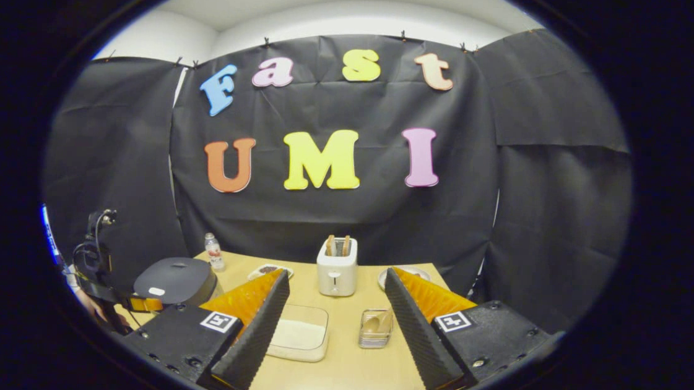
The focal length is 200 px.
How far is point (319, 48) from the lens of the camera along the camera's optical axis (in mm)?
854

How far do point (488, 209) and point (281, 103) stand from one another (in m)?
1.275

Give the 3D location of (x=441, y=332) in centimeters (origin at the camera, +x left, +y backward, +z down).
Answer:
(-4.1, -5.8, 6.5)

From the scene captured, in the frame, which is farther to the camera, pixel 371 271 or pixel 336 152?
pixel 336 152

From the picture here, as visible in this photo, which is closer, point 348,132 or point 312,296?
point 312,296

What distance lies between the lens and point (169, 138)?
714 mm

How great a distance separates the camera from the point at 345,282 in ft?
1.919

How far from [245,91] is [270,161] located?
502 mm

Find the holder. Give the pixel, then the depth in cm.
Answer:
[376, 328], 36.4 cm

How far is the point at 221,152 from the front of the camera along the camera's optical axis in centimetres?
88.2

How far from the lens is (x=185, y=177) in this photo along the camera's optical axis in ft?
2.797

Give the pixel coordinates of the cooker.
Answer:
[173, 280]

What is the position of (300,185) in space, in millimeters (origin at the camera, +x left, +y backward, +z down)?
(224, -947, -51)

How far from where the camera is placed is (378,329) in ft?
1.172

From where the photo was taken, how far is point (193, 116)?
0.770 m

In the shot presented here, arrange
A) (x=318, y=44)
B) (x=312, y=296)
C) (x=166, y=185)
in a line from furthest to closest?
(x=318, y=44) → (x=166, y=185) → (x=312, y=296)

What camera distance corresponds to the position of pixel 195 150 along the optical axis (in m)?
0.829

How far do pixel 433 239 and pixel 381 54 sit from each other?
1.218 metres

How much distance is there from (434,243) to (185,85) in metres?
1.732

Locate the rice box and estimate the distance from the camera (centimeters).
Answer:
(300, 333), 38.7 centimeters
